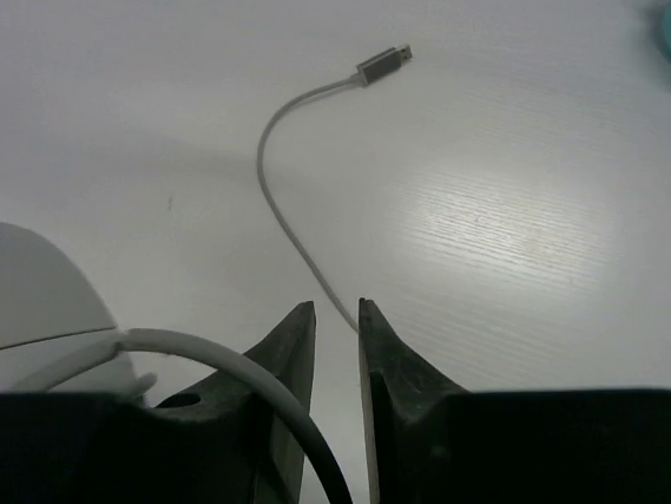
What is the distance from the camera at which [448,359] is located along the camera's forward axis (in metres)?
0.342

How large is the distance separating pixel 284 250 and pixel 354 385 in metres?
0.116

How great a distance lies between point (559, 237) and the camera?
1.146ft

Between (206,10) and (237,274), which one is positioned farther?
(206,10)

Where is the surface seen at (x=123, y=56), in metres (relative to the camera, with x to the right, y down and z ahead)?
(-0.191, -0.176, 0.422)

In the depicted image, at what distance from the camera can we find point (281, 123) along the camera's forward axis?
15.48 inches

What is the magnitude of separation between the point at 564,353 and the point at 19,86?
1.685 ft

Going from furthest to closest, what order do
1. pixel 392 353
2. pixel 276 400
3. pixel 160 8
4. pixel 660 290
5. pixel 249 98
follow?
pixel 160 8
pixel 249 98
pixel 660 290
pixel 392 353
pixel 276 400

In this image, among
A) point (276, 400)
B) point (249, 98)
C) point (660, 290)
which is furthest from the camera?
point (249, 98)

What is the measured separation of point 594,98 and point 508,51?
0.263 ft

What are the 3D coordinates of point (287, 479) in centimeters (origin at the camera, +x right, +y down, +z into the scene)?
(-0.9, 4.1, 8.4)

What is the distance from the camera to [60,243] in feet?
1.291

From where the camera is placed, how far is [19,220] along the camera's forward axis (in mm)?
402

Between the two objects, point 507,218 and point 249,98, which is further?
point 249,98

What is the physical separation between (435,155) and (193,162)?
0.201 meters

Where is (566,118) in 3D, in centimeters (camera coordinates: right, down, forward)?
(18.7, -10.8, 36.7)

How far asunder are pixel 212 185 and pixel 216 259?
0.203ft

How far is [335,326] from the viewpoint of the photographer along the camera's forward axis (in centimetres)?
35.6

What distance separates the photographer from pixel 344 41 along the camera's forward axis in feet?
1.318

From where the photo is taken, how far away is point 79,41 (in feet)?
1.410

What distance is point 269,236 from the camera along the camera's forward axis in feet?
1.231

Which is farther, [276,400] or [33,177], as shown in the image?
[33,177]

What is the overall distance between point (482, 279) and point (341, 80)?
20.2cm
